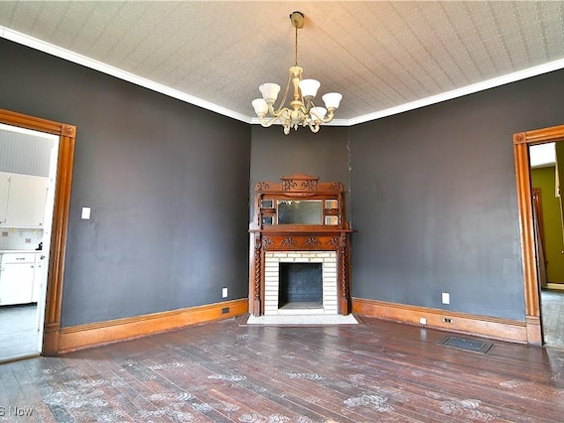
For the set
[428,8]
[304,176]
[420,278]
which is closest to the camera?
[428,8]

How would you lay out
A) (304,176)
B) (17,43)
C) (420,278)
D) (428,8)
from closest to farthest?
1. (428,8)
2. (17,43)
3. (420,278)
4. (304,176)

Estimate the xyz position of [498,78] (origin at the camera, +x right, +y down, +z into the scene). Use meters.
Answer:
(2.41, -1.47, 3.33)

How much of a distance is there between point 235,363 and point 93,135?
2624mm

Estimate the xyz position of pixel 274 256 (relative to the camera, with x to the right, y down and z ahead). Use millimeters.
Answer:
(-101, 652, 4465)

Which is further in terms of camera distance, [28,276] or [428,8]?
[28,276]

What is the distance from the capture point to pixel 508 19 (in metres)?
2.43

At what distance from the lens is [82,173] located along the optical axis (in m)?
3.14

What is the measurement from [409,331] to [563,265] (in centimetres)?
540

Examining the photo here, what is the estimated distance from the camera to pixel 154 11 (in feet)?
8.09

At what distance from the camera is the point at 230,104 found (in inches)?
166

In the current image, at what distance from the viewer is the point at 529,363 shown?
252 centimetres

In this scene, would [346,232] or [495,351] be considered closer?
[495,351]

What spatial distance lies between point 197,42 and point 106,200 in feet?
5.94

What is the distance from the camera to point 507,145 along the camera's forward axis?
3289 millimetres

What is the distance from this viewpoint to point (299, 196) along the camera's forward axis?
4.49m

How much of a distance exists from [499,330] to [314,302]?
238 cm

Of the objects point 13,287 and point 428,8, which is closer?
point 428,8

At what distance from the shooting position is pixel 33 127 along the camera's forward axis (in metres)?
2.87

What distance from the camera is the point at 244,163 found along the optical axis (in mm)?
4590

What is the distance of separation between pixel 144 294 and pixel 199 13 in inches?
111

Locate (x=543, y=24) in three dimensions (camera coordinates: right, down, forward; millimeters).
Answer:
(2170, -1551, 2471)

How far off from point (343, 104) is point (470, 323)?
3085mm
